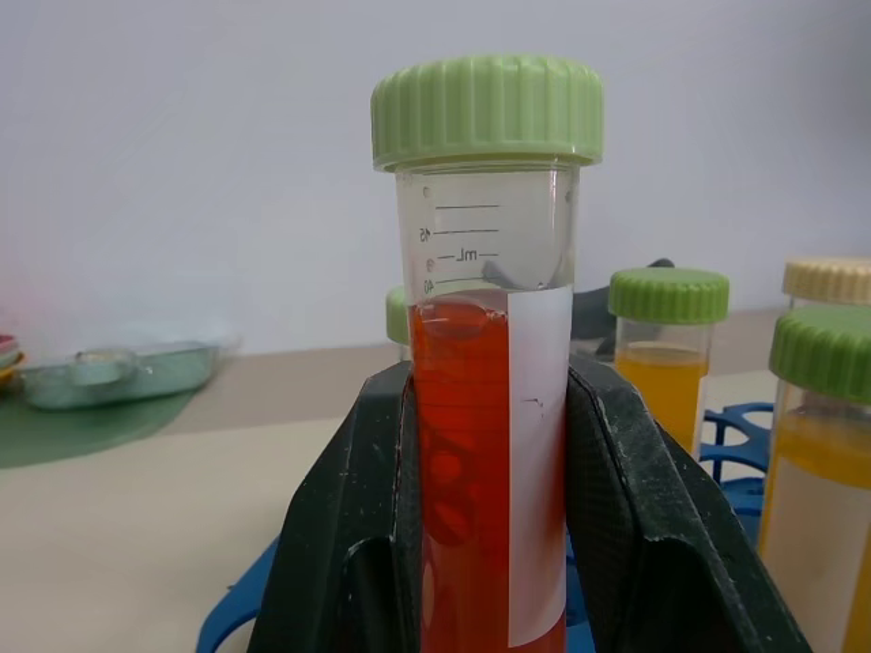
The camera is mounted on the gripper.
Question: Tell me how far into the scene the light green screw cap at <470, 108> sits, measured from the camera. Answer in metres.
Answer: The camera is 0.068 m from the light green screw cap at <470, 108>.

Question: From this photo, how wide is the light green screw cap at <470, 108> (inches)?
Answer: Probably around 0.5 in.

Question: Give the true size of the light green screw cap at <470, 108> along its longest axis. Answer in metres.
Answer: About 0.033 m.

